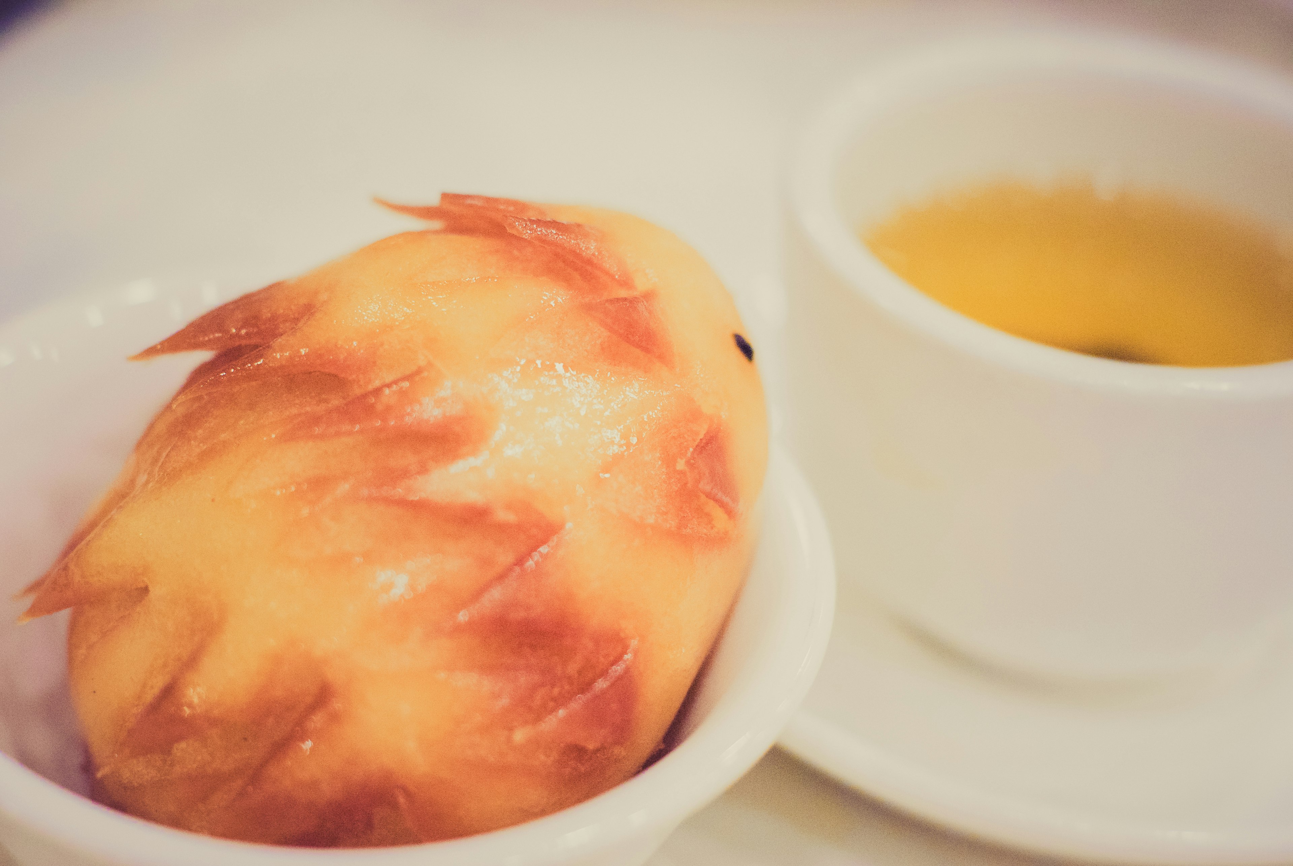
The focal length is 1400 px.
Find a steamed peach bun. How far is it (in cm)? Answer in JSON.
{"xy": [422, 537], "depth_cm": 10.4}
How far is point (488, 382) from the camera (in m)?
0.108
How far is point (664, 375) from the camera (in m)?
0.114
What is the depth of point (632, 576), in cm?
10.8
